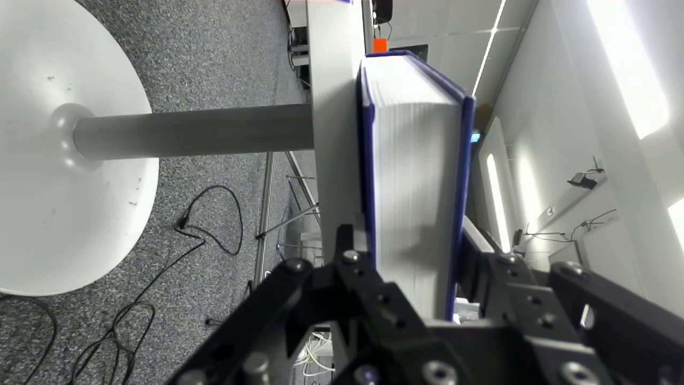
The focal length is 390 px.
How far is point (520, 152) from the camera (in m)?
4.545
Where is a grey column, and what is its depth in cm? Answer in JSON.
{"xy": [267, 129], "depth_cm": 71.8}
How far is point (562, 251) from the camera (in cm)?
362.8
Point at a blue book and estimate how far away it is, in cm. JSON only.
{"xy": [417, 108], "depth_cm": 12.5}
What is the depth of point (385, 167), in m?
0.133
